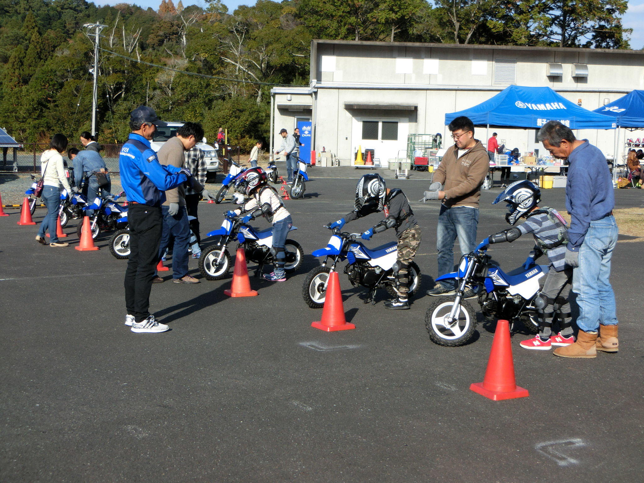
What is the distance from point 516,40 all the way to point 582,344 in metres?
46.3

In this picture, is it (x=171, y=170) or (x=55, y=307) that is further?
(x=55, y=307)

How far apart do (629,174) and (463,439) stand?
24287mm

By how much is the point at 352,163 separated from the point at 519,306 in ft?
98.0

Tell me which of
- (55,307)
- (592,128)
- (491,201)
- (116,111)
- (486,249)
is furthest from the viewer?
(116,111)

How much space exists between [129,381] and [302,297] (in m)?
2.97

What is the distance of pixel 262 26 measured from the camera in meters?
58.0

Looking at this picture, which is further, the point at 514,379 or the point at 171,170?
the point at 171,170

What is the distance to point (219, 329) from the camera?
257 inches

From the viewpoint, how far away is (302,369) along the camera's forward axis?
5352 mm

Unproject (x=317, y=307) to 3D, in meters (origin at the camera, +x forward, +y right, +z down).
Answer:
(7.35, -0.05, 0.76)

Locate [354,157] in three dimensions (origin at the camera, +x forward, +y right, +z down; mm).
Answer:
(35688, 1837, -4720)

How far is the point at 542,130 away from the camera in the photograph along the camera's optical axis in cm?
564

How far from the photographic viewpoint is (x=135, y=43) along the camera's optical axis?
62250 millimetres

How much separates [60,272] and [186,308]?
296 cm

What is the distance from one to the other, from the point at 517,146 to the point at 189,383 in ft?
111

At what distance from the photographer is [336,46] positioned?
35.5 meters

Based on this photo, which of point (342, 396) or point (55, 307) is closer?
point (342, 396)

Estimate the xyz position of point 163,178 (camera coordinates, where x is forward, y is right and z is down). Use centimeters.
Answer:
(602, -149, -59)

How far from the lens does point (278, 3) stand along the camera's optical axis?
65562mm

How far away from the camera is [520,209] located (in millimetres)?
6027

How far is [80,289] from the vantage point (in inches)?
324

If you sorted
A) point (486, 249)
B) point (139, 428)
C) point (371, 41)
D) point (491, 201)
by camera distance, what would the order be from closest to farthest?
point (139, 428), point (486, 249), point (491, 201), point (371, 41)
